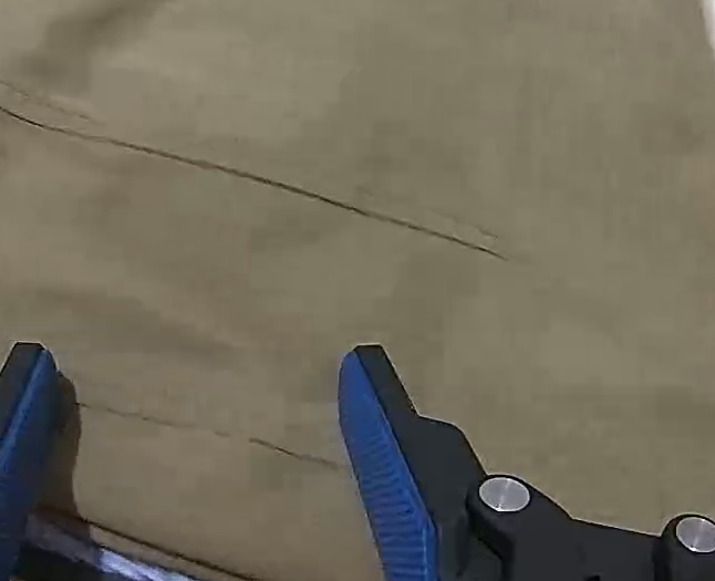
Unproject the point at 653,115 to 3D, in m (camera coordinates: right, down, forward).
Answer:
(0.092, -0.048, 0.189)

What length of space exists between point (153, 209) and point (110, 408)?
0.151 ft

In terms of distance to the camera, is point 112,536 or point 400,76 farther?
point 400,76

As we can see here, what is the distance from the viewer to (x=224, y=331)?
13.0 cm

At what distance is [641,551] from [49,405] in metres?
0.094

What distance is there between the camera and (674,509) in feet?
0.408

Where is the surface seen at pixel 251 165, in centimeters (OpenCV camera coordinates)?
(-2.4, -2.8, 15.2)

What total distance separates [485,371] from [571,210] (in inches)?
2.10

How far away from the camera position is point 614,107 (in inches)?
7.40

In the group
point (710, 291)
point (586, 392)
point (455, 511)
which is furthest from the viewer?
point (710, 291)

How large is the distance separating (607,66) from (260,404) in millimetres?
150

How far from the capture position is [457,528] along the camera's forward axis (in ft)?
0.265

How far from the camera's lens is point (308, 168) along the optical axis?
0.154 metres

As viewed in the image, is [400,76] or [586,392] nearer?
[586,392]

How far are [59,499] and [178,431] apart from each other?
0.025 m

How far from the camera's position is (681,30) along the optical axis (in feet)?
0.706

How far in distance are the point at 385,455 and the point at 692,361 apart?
87 mm

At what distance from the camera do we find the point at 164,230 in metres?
0.139

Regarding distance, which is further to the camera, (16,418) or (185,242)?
(185,242)

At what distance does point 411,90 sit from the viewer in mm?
177

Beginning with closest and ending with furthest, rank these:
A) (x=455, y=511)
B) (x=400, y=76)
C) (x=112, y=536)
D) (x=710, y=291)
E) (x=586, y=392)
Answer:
(x=455, y=511)
(x=112, y=536)
(x=586, y=392)
(x=710, y=291)
(x=400, y=76)

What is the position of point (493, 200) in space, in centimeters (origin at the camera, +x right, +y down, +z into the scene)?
(3.3, -2.1, 16.2)

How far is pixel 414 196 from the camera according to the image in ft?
0.516
